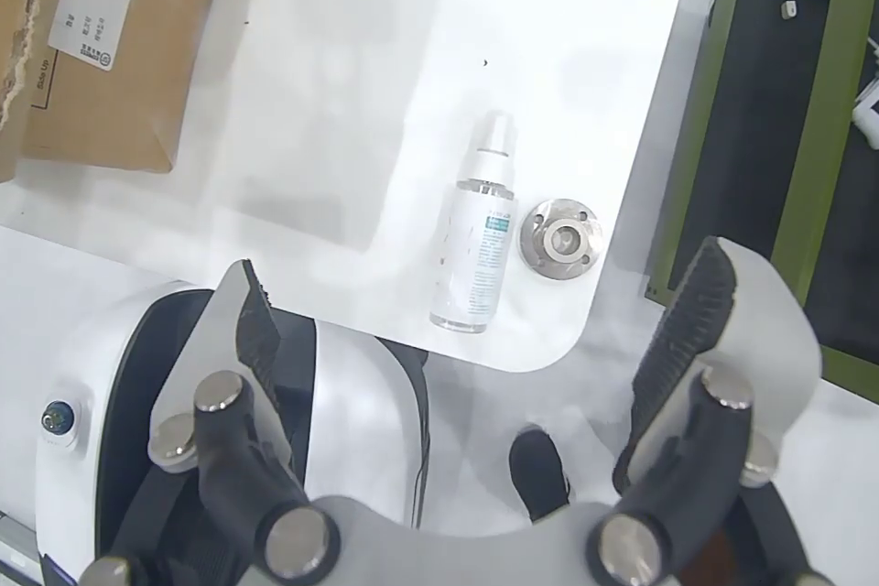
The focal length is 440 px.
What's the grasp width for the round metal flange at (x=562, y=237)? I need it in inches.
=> about 2.3 in
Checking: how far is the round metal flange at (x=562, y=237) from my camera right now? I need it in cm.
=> about 30.8 cm
